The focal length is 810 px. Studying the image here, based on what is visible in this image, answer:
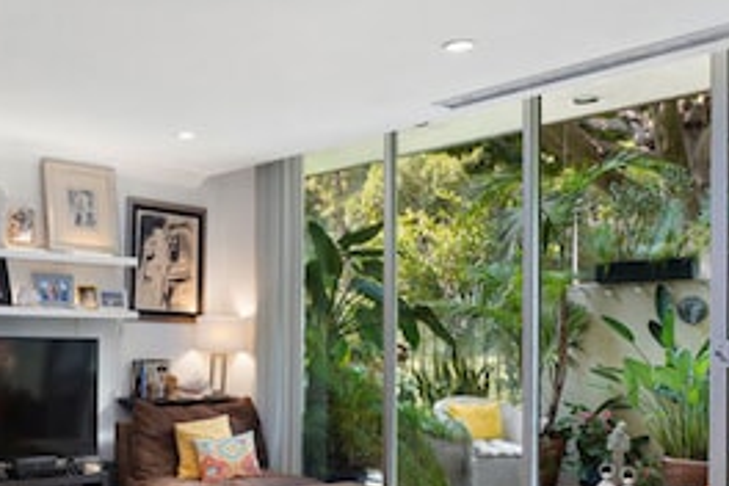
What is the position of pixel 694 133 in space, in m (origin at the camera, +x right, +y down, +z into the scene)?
(1.44, -0.46, 4.11)

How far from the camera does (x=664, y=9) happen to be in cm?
327

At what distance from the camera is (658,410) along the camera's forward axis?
4.14m

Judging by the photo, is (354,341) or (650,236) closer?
(650,236)

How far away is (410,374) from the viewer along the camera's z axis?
502 centimetres

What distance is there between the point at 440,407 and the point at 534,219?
3.94ft

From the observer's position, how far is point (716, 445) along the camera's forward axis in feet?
12.5

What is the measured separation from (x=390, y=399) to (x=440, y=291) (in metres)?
0.75

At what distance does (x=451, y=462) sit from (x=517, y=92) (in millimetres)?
2077

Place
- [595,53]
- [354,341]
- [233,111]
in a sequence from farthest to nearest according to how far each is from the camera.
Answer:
1. [354,341]
2. [233,111]
3. [595,53]

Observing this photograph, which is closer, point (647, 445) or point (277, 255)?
point (647, 445)

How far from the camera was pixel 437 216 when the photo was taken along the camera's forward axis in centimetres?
503

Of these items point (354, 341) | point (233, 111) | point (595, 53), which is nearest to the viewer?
point (595, 53)

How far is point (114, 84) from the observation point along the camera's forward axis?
3.80 metres

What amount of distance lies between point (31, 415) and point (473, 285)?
271cm

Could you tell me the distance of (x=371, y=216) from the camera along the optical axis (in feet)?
17.5

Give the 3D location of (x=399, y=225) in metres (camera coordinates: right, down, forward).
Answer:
(0.18, -0.09, 5.21)

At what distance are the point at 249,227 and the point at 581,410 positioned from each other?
8.86 ft

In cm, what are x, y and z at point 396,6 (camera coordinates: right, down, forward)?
(9, -83, 312)

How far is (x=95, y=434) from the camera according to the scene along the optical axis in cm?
491

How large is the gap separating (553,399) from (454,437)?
2.17 feet

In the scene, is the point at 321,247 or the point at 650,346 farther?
the point at 321,247

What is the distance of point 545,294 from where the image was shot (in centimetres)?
447
